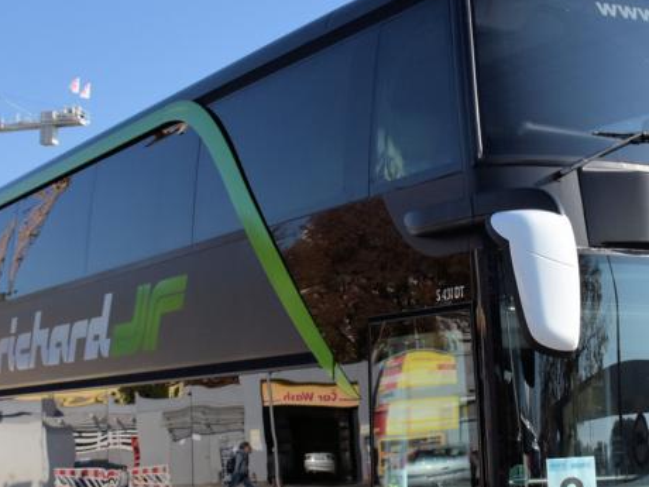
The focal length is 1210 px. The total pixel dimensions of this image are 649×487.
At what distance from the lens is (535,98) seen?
5668 millimetres

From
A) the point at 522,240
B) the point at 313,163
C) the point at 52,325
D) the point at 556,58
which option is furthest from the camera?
the point at 52,325

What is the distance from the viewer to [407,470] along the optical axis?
19.1ft

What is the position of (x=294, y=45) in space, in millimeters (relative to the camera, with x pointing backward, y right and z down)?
(-7459, -169, -1182)

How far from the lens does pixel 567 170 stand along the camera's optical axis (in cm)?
539

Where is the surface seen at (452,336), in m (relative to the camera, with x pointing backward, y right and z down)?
(-5.52, 0.58, 0.42)

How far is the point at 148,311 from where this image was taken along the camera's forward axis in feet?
28.5

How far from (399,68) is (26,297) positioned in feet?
19.5

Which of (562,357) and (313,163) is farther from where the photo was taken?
(313,163)

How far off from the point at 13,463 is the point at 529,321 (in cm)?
775

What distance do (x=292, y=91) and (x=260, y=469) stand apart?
225 cm

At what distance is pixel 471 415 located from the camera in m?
5.34

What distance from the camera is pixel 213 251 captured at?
7.87 m

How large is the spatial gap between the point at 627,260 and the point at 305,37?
2807 mm

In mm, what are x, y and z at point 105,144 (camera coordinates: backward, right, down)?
(-10093, -1725, -779)

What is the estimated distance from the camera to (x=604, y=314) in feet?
17.2

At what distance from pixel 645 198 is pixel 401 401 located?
1.54m

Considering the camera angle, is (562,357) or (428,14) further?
(428,14)

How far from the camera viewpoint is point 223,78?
8287 millimetres

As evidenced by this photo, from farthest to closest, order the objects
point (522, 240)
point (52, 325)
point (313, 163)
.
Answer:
point (52, 325)
point (313, 163)
point (522, 240)

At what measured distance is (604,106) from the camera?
18.9 ft

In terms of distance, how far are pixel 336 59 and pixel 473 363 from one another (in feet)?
7.67

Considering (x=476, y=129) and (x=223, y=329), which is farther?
(x=223, y=329)
